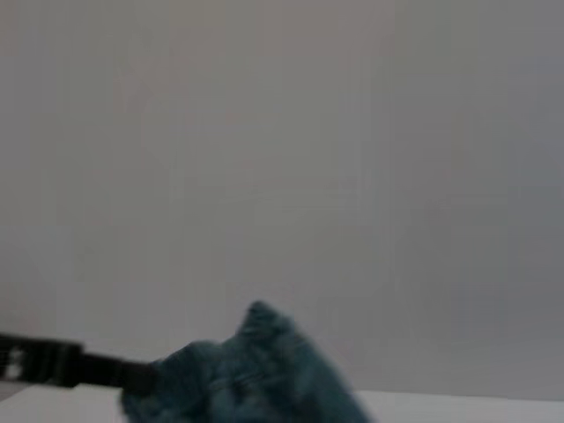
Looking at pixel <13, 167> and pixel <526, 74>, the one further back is pixel <13, 167>.
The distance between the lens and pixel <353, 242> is 0.45 m.
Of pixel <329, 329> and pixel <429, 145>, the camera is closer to pixel <429, 145>.
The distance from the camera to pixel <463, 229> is 0.41 m.
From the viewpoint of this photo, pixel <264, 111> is 0.45 m away.
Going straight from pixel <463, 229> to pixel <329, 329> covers 0.15 m.
